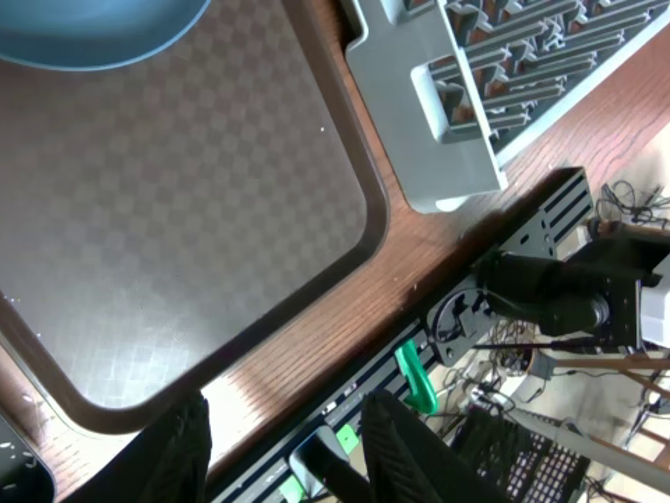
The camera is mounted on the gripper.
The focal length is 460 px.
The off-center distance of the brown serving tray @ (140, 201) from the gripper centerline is ten centimetres to the left.
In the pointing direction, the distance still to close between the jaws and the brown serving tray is twenty-two centimetres.
